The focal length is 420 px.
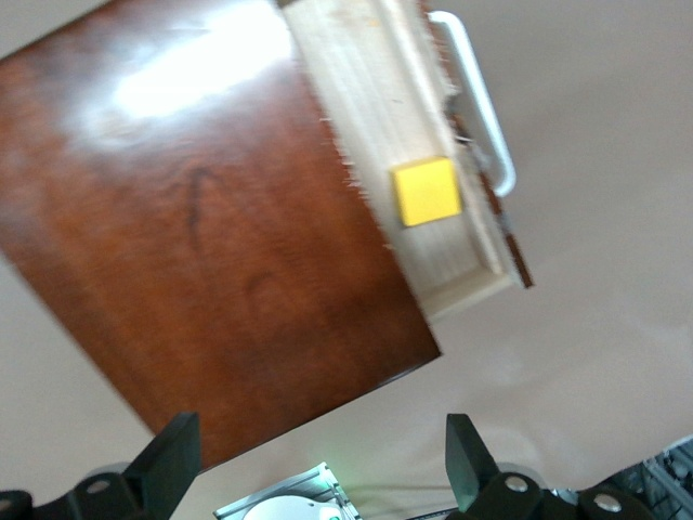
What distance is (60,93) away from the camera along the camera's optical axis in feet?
0.904

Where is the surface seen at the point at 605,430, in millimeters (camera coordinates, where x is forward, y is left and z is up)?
(683, -420, -272)

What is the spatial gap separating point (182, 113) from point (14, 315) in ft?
1.422

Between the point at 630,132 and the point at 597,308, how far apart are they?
24.5 centimetres

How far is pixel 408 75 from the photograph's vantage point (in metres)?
0.353

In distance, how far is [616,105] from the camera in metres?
0.522

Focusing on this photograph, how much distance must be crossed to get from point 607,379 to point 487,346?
0.708ft

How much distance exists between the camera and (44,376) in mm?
560

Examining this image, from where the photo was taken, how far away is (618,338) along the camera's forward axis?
630 millimetres

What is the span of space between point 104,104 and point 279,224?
142mm

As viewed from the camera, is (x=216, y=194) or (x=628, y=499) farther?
(x=216, y=194)

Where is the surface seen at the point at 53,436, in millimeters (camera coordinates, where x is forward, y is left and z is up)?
(588, 419, -242)

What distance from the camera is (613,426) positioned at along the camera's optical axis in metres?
0.681

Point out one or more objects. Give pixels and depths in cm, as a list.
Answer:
- block [427,192]: 38.0 cm
- pale tray [368,99]: 37.7 cm
- handle [476,99]: 36.2 cm

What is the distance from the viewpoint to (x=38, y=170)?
0.288 meters

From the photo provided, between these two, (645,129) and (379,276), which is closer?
(379,276)

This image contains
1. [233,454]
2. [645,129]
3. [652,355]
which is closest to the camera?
[233,454]

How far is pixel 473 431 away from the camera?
0.132 meters
